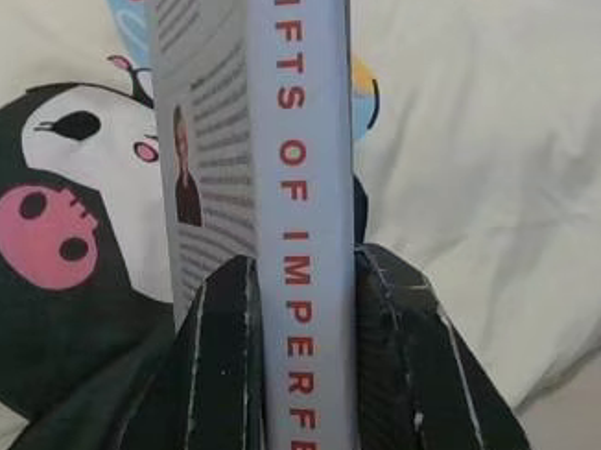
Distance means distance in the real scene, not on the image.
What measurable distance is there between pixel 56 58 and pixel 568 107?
255 millimetres

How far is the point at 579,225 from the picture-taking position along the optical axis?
0.369 m

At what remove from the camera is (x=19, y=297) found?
0.817ft

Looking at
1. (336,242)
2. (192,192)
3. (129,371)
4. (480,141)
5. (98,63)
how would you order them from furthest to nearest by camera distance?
(480,141) > (98,63) > (129,371) > (192,192) > (336,242)

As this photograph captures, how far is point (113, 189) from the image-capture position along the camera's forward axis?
28.2cm

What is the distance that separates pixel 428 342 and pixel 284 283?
2.0cm

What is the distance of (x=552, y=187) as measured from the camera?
0.373 metres

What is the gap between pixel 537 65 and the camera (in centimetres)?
41.1

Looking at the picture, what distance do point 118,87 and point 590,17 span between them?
288 millimetres

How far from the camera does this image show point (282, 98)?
9.5cm

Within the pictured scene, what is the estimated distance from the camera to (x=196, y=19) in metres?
0.139

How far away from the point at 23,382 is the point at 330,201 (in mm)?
180

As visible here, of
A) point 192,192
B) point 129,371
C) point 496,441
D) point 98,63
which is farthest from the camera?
point 98,63

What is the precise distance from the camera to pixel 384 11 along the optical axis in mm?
407

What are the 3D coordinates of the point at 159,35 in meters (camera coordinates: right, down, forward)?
(-0.033, -0.044, 0.175)

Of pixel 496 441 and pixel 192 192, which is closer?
pixel 496 441

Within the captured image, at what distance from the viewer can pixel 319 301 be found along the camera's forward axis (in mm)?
95

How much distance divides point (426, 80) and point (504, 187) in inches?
2.60

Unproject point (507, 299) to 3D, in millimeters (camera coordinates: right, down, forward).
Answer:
(92, 33, 345)

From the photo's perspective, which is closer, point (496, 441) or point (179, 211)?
point (496, 441)

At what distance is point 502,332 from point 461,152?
8.6 centimetres

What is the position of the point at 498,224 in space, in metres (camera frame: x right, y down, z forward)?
(0.091, 0.000, 0.356)
